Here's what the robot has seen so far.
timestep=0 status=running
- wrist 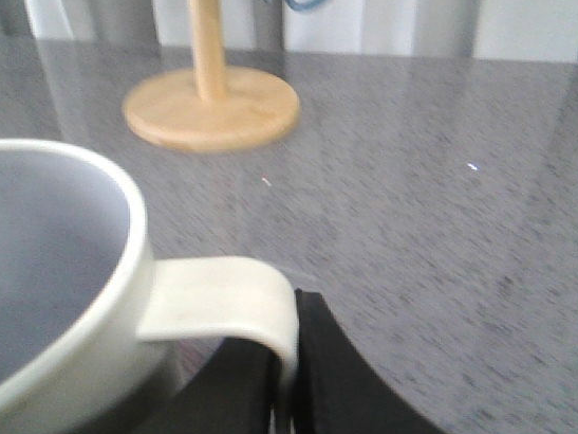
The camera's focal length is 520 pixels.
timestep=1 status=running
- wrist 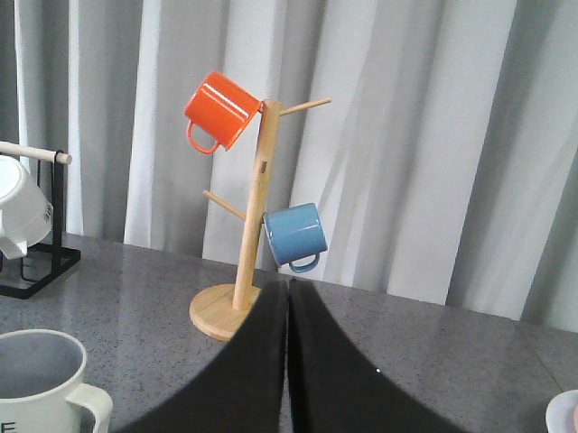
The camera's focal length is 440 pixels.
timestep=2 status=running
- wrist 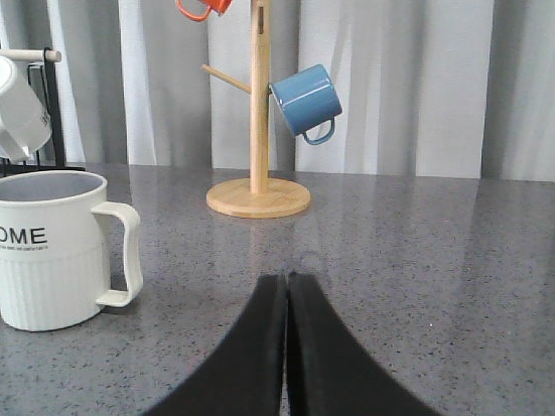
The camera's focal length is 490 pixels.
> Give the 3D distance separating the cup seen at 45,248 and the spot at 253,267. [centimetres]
Approx. 18.3 cm.
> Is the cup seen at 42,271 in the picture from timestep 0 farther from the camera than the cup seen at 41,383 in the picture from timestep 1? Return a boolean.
False
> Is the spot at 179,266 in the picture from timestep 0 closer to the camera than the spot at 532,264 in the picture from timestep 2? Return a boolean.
True
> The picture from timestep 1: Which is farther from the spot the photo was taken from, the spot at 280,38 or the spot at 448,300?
The spot at 448,300.
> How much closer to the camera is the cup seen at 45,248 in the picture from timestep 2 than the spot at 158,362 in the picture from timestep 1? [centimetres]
15.6 cm.
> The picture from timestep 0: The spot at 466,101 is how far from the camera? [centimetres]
Approx. 42.3 cm.
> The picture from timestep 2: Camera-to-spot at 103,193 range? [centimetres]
Approx. 36.0 cm.
